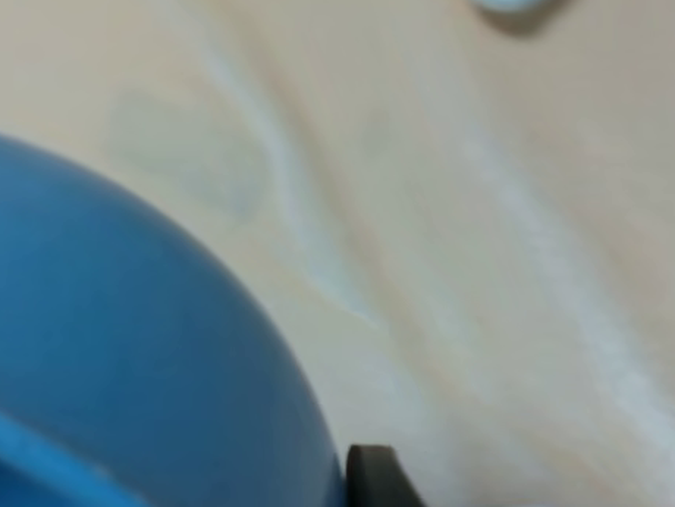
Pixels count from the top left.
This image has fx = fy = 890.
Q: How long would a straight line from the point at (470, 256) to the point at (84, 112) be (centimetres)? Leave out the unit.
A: 16.5
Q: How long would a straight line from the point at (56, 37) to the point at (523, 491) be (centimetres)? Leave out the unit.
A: 25.9
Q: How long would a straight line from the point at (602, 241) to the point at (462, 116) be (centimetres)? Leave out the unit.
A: 7.2
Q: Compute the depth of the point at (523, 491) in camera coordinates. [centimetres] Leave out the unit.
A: 35.4
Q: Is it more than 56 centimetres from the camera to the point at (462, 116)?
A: Nope
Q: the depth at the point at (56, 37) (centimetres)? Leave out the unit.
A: 36.1
